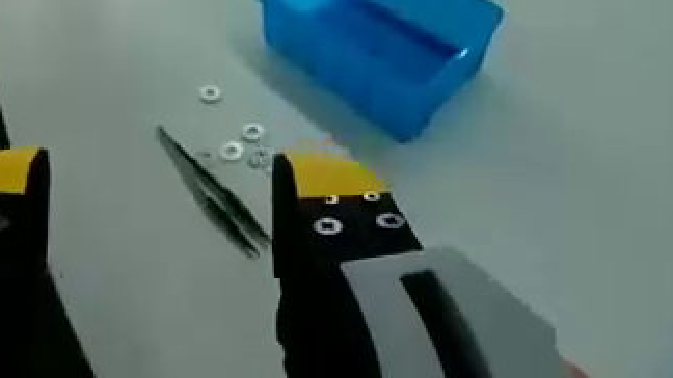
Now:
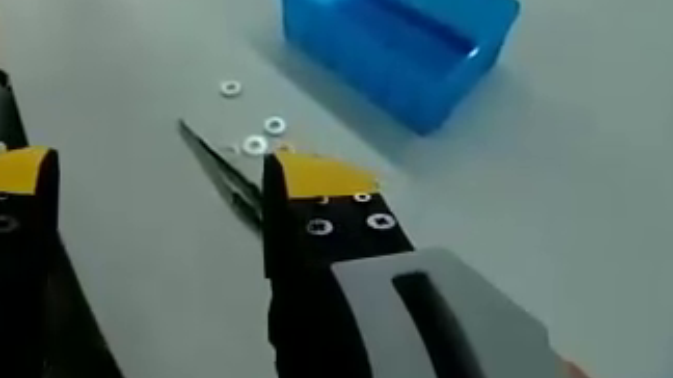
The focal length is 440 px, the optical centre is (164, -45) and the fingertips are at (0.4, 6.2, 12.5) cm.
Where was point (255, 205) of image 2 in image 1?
[228, 210]
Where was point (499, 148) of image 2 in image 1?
[481, 154]
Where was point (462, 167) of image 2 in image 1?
[446, 172]
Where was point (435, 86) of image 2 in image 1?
[417, 93]
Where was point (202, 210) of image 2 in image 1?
[180, 216]
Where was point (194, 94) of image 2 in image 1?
[174, 99]
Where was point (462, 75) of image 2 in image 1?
[444, 82]
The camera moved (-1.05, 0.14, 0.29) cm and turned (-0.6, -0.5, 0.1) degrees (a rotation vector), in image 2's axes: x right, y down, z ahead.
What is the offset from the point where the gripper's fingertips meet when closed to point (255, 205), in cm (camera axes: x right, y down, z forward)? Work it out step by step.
Same point in image 1: (228, 210)
Lens distortion: too large to triangulate
Depth by eye ≈ 22.1 cm
Right of the camera ≈ 5.3 cm
Down from the camera ≈ 14.4 cm
Offset = (right, down, depth) − fingertips = (5.3, 14.4, 22.1) − (0.4, 6.2, 12.5) = (4.9, 8.2, 9.6) cm
Is that point where the fingertips would close? no
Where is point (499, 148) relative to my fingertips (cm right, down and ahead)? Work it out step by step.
Same point in image 1: (481, 154)
Lens distortion: too large to triangulate
Depth by eye ≈ 20.1 cm
Right of the camera ≈ 21.5 cm
Down from the camera ≈ 12.4 cm
Offset = (right, down, depth) − fingertips = (21.5, 12.4, 20.1) − (0.4, 6.2, 12.5) = (21.1, 6.2, 7.6) cm
Is that point where the fingertips would close? no
